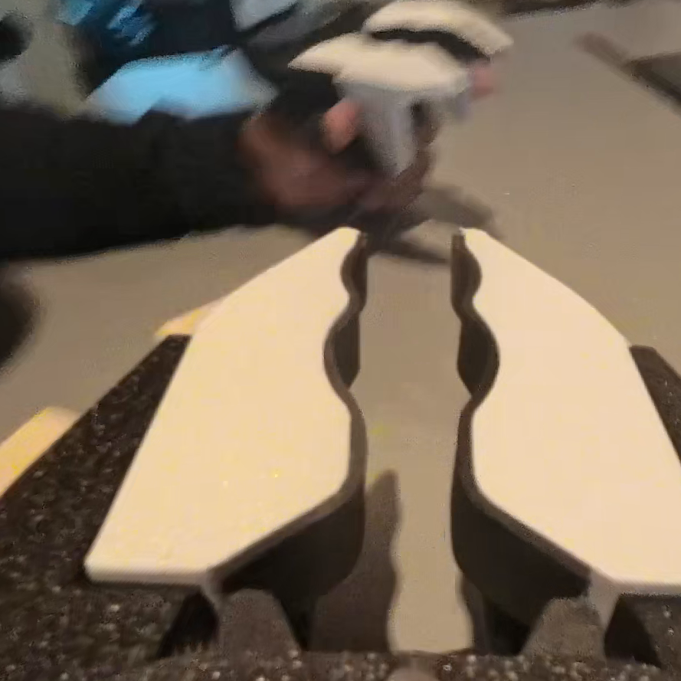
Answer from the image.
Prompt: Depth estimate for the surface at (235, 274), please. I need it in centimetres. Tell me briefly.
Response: The depth is 36.2 cm.

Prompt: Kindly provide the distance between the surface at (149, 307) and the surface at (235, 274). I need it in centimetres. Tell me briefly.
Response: Approximately 4.9 cm.

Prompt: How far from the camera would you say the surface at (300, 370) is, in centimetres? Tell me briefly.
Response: 8.8 cm.

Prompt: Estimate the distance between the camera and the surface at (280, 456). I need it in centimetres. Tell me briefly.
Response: Roughly 7.7 cm from the viewpoint.

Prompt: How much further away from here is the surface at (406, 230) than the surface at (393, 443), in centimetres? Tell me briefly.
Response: About 12.9 cm further away.

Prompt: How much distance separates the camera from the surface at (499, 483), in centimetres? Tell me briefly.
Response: Maybe 7.1 cm.

